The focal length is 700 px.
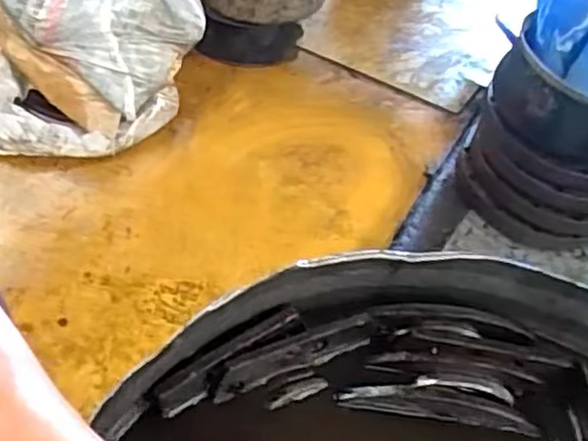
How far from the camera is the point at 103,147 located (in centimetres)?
121.0

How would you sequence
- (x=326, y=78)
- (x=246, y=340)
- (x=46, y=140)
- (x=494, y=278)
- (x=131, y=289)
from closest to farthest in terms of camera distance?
(x=246, y=340)
(x=494, y=278)
(x=131, y=289)
(x=46, y=140)
(x=326, y=78)

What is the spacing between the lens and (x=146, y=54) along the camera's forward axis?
4.107 feet

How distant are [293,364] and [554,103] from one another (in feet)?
2.097

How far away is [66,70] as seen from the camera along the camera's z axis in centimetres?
120.2

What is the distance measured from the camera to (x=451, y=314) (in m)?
0.610

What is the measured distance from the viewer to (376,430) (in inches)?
22.09

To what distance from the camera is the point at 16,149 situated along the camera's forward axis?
3.796 feet

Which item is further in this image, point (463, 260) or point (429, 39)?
point (429, 39)

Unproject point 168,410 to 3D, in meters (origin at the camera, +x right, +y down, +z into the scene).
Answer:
(-0.096, 0.140, 0.535)

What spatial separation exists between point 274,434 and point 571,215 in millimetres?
751

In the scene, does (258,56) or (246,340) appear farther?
(258,56)

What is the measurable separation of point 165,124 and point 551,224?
0.674 metres

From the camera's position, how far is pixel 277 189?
1240mm

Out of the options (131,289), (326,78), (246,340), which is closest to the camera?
(246,340)

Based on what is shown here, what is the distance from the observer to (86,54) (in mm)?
1196

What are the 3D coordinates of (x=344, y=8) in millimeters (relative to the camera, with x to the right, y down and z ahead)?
(120, -521, 1668)

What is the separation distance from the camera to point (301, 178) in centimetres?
125.7

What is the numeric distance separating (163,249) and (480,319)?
61.7cm

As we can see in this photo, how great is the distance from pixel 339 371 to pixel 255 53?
1.077 m

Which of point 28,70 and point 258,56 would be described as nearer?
point 28,70

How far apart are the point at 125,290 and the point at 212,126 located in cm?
41.2

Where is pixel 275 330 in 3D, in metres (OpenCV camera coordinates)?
(-0.017, 0.084, 0.566)
